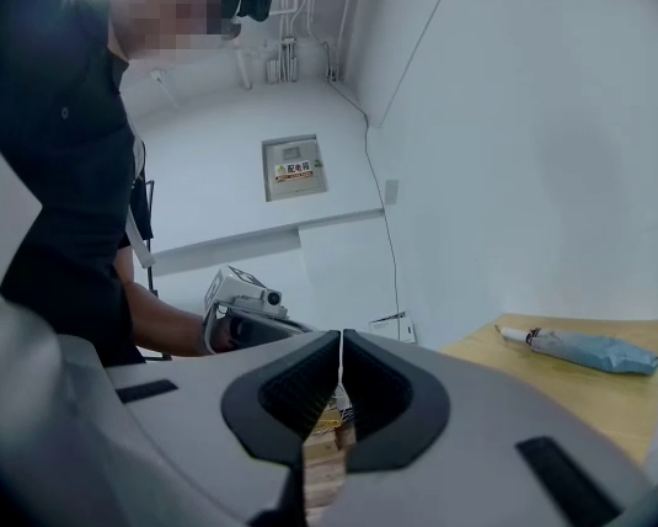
Looking through the camera, the surface at <224, 91> is about 4.5 ft away.
The distance between the camera and the surface at <251, 218> comes out to 4.2 ft.
Measured in 3D, the distance from the surface at <379, 216> to the surface at <327, 96> is 4.4 ft.
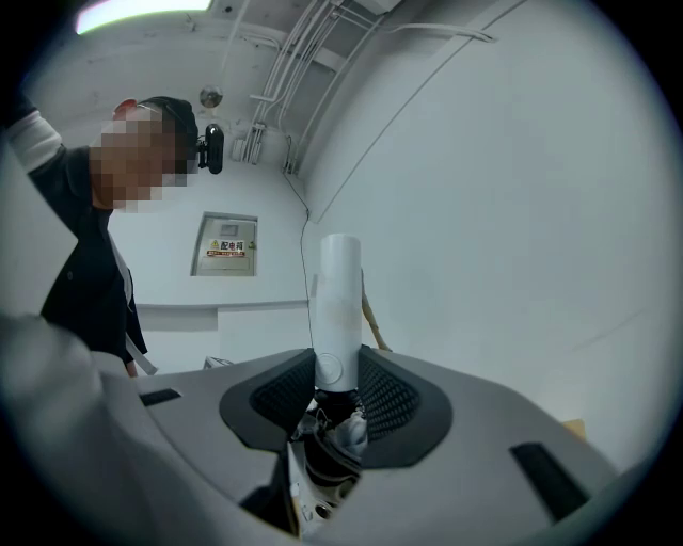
Looking through the camera, the surface at <382, 173> is about 2.5 ft away.
The distance between the camera and the surface at <453, 278> comes out to 1.6 ft.
Measured in 3D, the distance from the surface at <382, 173> to the surface at <482, 236> is 2.0 ft.
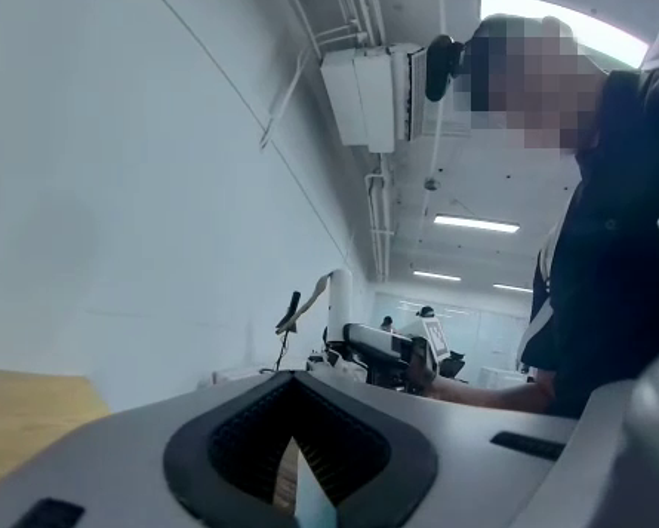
Looking through the camera, the surface at <156, 122> is about 2.0 ft away.
The distance between the camera and the surface at <473, 251> comes out to 18.8 ft.
Measured in 3D, the distance from the surface at <473, 251> to the surface at <156, 122> is 22.5 ft.
